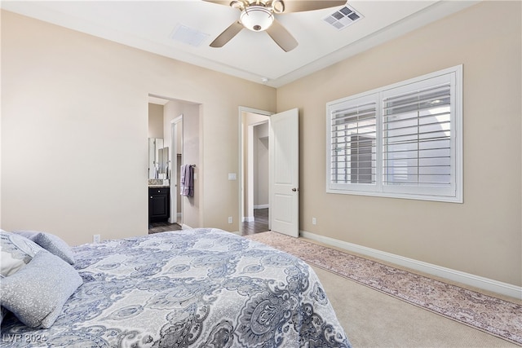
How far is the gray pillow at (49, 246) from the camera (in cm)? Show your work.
Edge pixels: (16, 231), (74, 264)
Physical size: about 38.5 cm
Size in the image = sqrt((74 - 16)^2 + (264 - 231)^2) = 67 px
Focal length: about 250 px
Distance from the camera = focal length * physical size / size in the image = 250 * 38.5 / 67 = 143.7 cm
